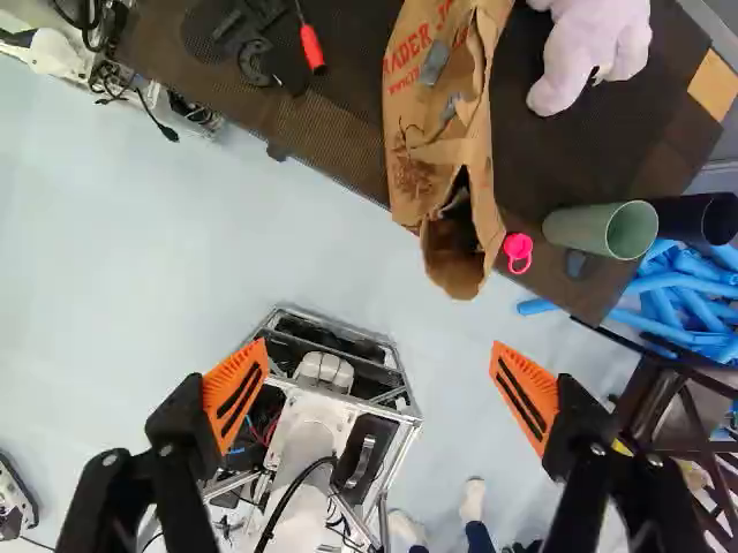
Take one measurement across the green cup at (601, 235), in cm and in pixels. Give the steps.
True size ≈ 8.2 cm
Edge pixels: (598, 205), (603, 254)
Size in the image = sqrt((603 - 598)^2 + (254 - 205)^2) = 49 px
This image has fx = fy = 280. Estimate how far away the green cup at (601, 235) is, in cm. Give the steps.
Depth = focal length * true size / size in the image = 280 * 8.2 / 49 = 46.9 cm
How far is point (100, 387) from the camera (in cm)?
123.6
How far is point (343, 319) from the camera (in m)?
1.279
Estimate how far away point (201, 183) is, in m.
1.078
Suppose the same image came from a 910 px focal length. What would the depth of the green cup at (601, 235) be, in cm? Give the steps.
Depth = focal length * true size / size in the image = 910 * 8.2 / 49 = 152.3 cm
